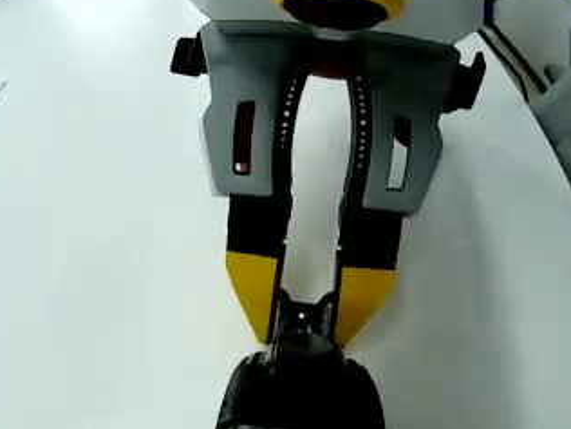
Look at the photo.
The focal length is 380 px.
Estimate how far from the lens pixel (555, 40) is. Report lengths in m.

Around 1.459m.

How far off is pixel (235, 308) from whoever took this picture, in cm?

Around 18.4cm.

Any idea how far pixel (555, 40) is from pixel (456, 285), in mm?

Around 2023mm.

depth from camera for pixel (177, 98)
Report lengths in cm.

Around 29.9cm.

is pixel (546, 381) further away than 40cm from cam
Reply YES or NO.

NO.

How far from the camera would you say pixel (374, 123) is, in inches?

Around 5.1in.

